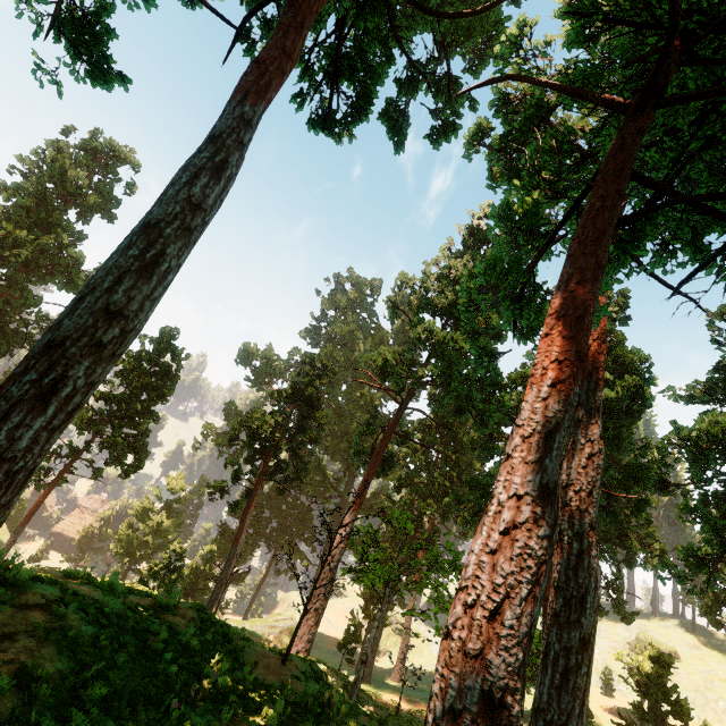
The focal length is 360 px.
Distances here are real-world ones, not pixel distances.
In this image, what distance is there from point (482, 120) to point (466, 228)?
75.9ft

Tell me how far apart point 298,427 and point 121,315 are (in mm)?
28480

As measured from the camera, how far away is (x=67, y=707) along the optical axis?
508cm

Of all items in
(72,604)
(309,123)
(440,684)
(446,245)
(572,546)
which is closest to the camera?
(440,684)

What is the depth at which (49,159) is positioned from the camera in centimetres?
3672

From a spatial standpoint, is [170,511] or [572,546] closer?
[572,546]

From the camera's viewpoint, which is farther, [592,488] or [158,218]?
[592,488]

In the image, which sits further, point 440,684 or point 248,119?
point 248,119

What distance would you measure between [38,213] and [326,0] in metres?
41.3

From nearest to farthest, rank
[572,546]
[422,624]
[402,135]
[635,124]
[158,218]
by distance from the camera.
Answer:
[635,124], [158,218], [572,546], [402,135], [422,624]

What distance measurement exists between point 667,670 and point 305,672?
32.0m

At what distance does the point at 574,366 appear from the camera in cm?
348

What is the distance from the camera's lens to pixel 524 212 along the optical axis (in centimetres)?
625

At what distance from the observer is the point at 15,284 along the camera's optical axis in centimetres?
3575

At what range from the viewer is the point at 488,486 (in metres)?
23.5

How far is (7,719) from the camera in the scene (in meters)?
4.30

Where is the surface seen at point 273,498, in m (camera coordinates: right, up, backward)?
(-14.22, -21.65, -57.97)

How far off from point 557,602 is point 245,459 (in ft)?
99.4

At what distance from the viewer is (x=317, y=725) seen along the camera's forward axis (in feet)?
27.0

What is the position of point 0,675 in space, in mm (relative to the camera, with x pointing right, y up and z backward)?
(-4762, -4106, -4770)

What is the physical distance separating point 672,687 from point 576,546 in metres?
32.0

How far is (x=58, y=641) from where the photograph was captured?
5848 millimetres

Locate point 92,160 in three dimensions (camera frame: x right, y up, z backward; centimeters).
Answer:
(-3172, 2374, -4256)
